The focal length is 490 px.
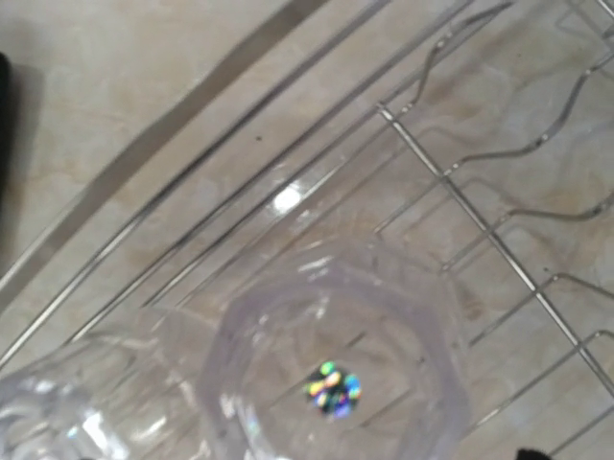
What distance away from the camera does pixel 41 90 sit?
266mm

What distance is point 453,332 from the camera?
8.52 inches

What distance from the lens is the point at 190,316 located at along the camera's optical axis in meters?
0.241

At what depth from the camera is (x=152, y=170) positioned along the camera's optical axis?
0.249 m

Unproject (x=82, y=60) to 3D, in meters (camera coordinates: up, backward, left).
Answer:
(0.098, -0.261, 0.127)

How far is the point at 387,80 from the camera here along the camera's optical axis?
227mm

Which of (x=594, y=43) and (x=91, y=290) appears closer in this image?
(x=594, y=43)

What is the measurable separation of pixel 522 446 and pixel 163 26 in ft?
0.927

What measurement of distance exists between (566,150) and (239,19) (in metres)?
0.175

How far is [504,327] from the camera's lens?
21.2 cm

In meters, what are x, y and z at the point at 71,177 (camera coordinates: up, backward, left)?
(0.030, -0.259, 0.130)

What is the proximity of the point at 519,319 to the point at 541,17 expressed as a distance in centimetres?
14.5

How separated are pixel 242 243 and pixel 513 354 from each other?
138 mm

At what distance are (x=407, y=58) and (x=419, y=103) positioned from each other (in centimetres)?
2.3

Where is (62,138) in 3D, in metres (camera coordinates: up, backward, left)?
(0.053, -0.261, 0.137)

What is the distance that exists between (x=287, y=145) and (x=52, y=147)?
0.140 m

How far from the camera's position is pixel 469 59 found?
0.219 m

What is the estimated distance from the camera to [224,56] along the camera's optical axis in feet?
0.801

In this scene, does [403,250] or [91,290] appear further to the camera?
[91,290]

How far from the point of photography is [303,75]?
235 millimetres

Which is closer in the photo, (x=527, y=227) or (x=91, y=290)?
(x=527, y=227)
